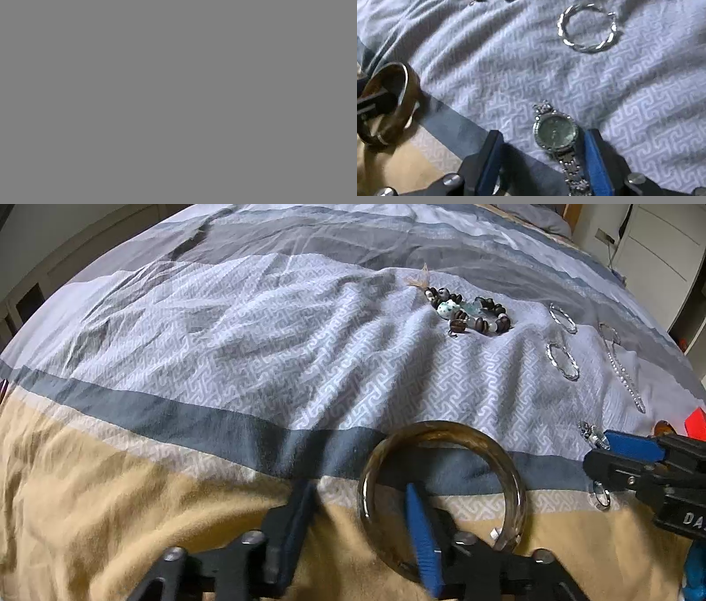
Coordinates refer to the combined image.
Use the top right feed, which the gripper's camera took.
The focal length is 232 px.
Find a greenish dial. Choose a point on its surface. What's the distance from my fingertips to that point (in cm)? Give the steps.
Where the fingertips would meet: pixel (546, 138), depth ~ 12.9 cm
Greenish dial: pixel (557, 132), depth ~ 11.6 cm
Ahead = object depth - fingertip depth = 11.6 - 12.9 = -1.3 cm
Right of the fingertips ~ 0.5 cm
Down from the fingertips ~ -0.7 cm
Total distance = sqrt(ahead**2 + right**2 + down**2) = sqrt((-1.3)**2 + 0.5**2 + (-0.7)**2) = 1.6 cm
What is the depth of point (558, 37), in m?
0.15
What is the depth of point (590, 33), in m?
0.15
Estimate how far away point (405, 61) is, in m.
0.17
